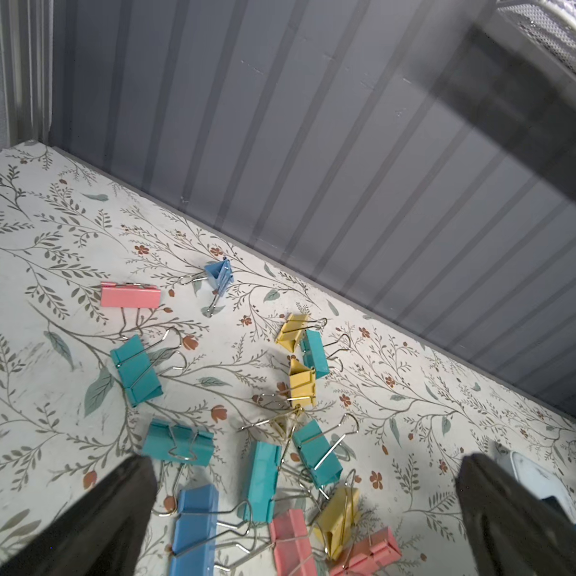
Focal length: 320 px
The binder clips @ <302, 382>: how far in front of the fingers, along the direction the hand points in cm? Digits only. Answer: 17.9
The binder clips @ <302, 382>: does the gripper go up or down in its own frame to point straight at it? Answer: down
